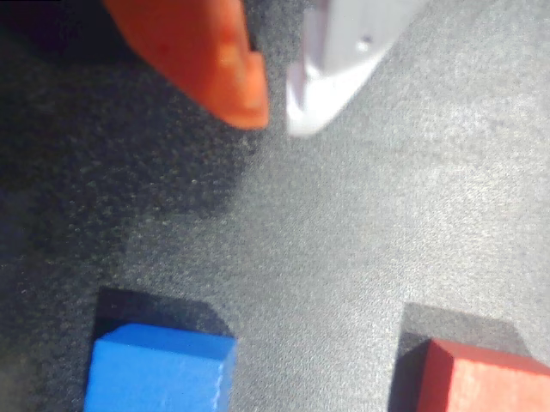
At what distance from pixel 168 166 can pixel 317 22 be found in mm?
59

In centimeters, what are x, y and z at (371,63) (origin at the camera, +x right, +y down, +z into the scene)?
(2.2, -4.0, 15.8)

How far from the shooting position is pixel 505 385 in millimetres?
124

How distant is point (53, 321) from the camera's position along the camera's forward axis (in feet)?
0.501

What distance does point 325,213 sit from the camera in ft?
0.512

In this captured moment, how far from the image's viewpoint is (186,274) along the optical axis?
0.154m

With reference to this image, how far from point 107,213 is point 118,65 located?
0.043m

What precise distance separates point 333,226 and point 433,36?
6.3 cm

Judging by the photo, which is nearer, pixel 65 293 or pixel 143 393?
pixel 143 393

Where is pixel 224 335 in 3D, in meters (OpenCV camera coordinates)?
(-0.019, 0.036, 0.153)

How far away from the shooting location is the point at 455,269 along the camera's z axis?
154mm

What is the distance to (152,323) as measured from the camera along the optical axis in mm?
153

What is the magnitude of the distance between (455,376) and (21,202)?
12.5 cm

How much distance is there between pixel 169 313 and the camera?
0.153m

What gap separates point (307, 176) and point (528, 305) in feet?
0.235

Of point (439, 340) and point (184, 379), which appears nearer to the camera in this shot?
point (184, 379)

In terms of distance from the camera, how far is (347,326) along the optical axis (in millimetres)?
153

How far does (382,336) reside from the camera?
0.499 feet

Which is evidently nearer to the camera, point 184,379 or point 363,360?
point 184,379

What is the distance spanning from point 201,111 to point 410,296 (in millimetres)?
78

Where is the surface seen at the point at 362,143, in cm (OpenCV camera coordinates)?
(1.9, -1.7, 15.8)
